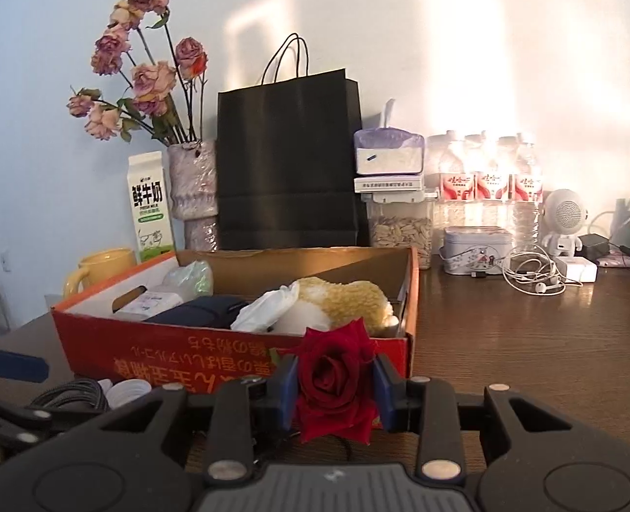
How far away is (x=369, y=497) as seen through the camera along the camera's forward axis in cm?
4.7

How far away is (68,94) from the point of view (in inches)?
33.81

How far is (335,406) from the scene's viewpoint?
128 millimetres

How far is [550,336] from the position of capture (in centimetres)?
30.5

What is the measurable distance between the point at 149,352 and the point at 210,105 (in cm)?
62.3

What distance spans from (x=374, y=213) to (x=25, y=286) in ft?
4.803

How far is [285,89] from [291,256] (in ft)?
1.018

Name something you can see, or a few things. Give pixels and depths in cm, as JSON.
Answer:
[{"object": "red rose", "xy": [335, 384], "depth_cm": 13.2}]

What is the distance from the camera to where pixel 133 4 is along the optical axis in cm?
40.8

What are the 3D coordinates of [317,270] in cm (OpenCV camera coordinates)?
(0.3, 1.7, 43.7)

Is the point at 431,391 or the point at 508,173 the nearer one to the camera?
the point at 431,391

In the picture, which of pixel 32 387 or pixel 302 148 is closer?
pixel 32 387

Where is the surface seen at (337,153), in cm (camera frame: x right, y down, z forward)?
(3.4, -15.9, 55.2)

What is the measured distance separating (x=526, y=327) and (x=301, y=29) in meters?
0.651

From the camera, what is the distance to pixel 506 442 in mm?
59

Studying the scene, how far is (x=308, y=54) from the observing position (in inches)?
24.95

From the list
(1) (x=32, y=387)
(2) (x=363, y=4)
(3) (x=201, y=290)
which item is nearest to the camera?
(1) (x=32, y=387)

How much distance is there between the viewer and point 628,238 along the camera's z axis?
49.6 cm
